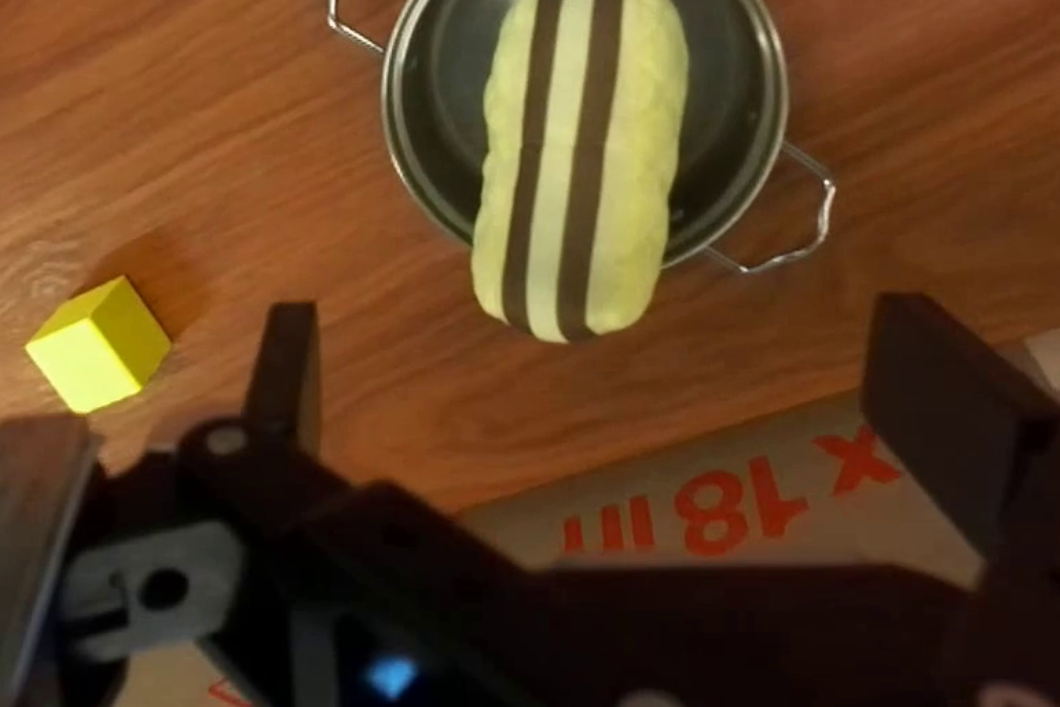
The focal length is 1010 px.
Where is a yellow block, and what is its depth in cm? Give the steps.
Location: (96, 347)
Edge pixels: (50, 384), (151, 312)
Apparent size = √((151 - 50)² + (384 - 312)²) = 124 px
Real size ≈ 3.9 cm
Depth = focal length · real size / apparent size = 1010 · 3.9 / 124 = 31.8 cm
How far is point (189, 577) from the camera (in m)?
0.112
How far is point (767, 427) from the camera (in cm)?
31.4
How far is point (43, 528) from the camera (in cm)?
9.8
